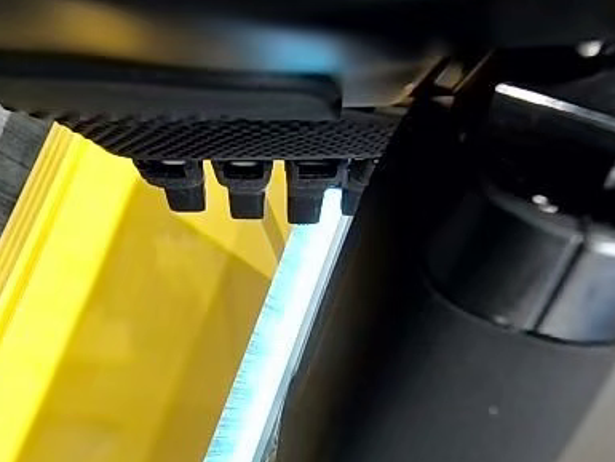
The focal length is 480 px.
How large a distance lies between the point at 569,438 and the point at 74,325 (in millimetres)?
576

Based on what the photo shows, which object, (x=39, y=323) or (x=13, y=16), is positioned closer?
(x=13, y=16)

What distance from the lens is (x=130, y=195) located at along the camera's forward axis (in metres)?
0.580

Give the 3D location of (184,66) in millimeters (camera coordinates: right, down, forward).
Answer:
(-15, -19, 57)

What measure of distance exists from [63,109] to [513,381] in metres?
0.070

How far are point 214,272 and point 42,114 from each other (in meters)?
0.695

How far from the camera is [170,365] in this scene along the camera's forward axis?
2.317ft

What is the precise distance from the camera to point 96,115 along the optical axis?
0.075 metres

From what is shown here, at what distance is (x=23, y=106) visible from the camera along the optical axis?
0.219ft

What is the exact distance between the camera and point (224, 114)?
7.0 cm

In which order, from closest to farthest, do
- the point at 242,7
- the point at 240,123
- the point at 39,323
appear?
the point at 242,7
the point at 240,123
the point at 39,323

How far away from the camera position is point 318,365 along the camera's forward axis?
2.91 inches

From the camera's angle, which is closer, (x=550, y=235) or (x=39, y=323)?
(x=550, y=235)

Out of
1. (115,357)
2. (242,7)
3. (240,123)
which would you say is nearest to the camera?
(242,7)

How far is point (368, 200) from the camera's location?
0.066 meters

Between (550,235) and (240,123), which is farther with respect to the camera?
(240,123)

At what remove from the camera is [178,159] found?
11.2 centimetres

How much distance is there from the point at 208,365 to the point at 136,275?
24.6 cm

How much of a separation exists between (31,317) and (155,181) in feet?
1.403

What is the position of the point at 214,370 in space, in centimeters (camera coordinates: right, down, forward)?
(-15.8, 23.7, 80.2)

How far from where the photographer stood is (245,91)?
0.062m

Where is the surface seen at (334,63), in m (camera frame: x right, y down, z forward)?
(0.003, -0.019, 0.056)

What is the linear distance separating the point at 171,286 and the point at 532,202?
66.7 centimetres
